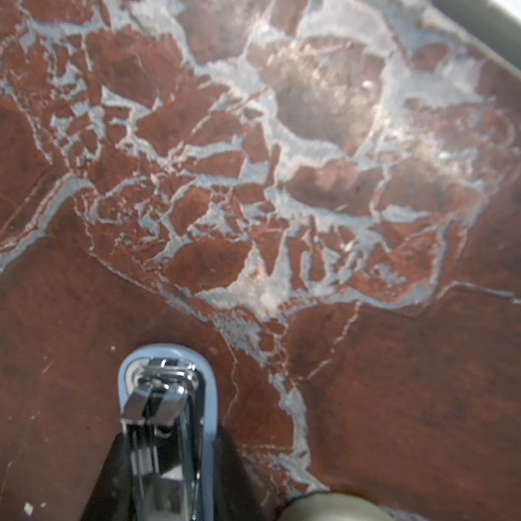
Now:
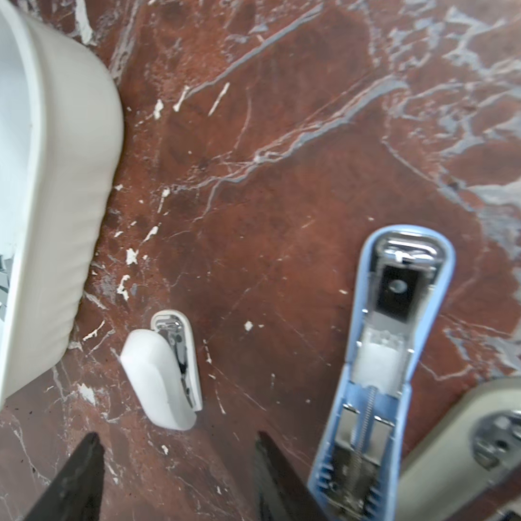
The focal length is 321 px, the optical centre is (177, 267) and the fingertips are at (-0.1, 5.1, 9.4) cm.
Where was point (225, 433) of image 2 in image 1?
out of view
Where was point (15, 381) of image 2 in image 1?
out of view
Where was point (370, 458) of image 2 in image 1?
out of view
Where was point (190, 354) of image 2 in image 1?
out of view
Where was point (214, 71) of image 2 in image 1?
out of view
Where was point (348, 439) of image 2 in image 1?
out of view
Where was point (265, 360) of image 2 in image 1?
out of view
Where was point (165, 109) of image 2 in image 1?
out of view
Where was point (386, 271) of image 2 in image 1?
[138, 422]
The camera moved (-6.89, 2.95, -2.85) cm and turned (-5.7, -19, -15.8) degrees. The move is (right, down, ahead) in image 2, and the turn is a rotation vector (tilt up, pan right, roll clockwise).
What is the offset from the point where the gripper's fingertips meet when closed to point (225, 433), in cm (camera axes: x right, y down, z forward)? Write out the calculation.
Same point in image 1: out of view, so can't triangulate
Estimated depth: about 19.1 cm
Right of the camera: about 2.8 cm
Down from the camera: about 9.3 cm
Offset = (right, down, depth) - fingertips = (2.8, 9.3, 19.1) - (-0.1, 5.1, 9.4) = (2.9, 4.2, 9.7) cm
Would the fingertips close on that exact spot? no
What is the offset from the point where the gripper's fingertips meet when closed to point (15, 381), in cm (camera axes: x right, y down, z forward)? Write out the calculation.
Same point in image 1: out of view, so can't triangulate
Estimated depth: about 20.5 cm
Right of the camera: about -10.4 cm
Down from the camera: about 6.8 cm
Offset = (right, down, depth) - fingertips = (-10.4, 6.8, 20.5) - (-0.1, 5.1, 9.4) = (-10.3, 1.7, 11.1) cm
Would the fingertips close on that exact spot? no
